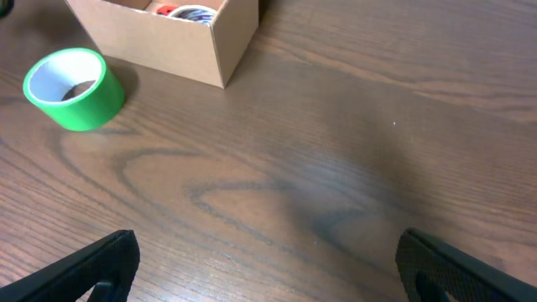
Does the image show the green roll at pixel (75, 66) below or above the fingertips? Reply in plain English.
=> In the image, the green roll at pixel (75, 66) is above the fingertips.
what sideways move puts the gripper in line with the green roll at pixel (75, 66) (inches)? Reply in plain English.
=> The lateral offset of the green roll at pixel (75, 66) from the gripper fingertips is 9.5 inches to the left.
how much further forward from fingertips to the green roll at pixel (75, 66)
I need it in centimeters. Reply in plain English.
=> Looking down the gripper's axis, the fingertips are behind the green roll at pixel (75, 66) by 27.9 centimeters.
